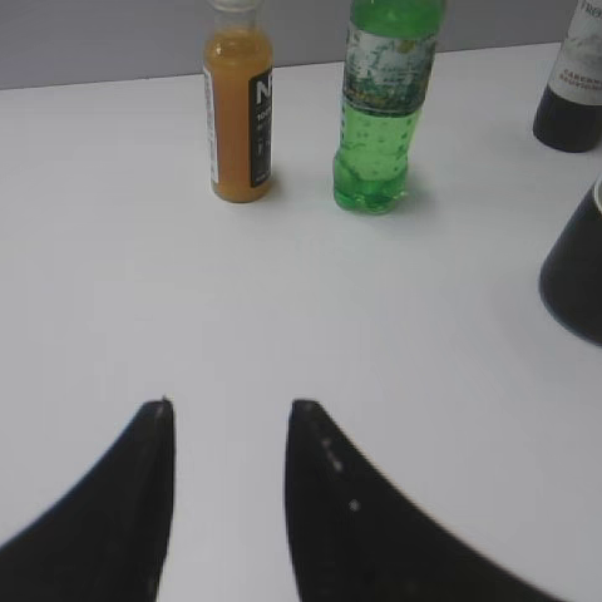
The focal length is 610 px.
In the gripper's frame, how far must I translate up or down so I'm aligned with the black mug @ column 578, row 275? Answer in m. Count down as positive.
+0.054

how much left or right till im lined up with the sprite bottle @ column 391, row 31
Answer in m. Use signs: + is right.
+0.101

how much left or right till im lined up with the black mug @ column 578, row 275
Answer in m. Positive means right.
+0.214

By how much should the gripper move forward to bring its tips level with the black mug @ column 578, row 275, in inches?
10.0

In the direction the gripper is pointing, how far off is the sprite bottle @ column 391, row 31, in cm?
30.4

